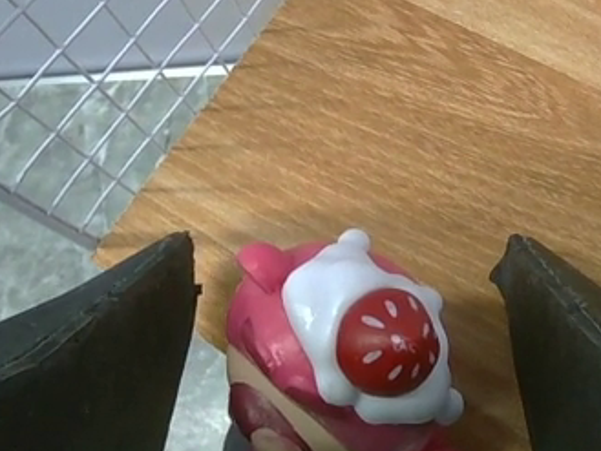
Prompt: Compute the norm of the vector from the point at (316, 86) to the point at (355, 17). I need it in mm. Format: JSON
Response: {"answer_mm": 21}

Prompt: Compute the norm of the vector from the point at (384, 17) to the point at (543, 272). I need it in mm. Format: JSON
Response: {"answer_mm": 86}

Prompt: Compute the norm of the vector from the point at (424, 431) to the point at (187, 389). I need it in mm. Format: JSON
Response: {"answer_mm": 502}

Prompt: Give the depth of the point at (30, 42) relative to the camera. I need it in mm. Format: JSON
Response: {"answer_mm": 675}

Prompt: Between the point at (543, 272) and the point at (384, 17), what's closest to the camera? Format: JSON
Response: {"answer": "point at (543, 272)"}

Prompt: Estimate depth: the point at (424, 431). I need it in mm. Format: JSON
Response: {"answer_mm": 111}

